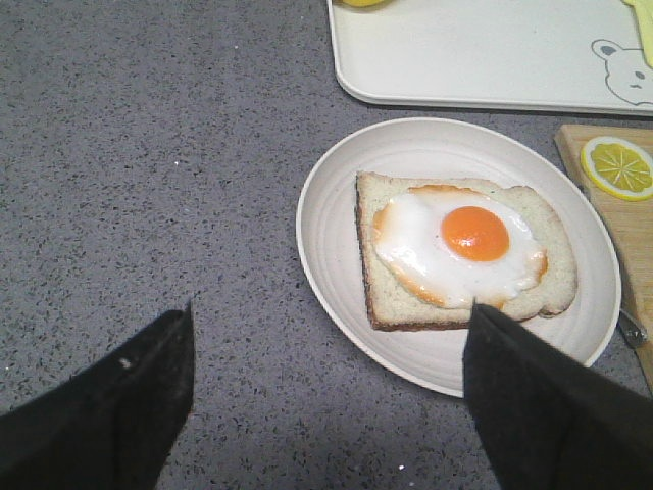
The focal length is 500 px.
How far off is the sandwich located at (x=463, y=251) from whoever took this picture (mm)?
Roughly 298 millimeters.
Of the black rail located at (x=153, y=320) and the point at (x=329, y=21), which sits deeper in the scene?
I'd need a view that shows the black rail, and this one doesn't.
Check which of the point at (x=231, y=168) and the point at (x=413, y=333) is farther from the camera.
The point at (x=231, y=168) lies farther out.
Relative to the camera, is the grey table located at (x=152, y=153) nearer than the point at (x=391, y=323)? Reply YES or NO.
NO
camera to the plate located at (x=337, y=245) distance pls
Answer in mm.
317 millimeters.
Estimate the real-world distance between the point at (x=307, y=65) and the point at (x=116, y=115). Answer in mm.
Roughly 156 millimeters.
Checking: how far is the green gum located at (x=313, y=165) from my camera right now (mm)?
I can't find the green gum in this picture.
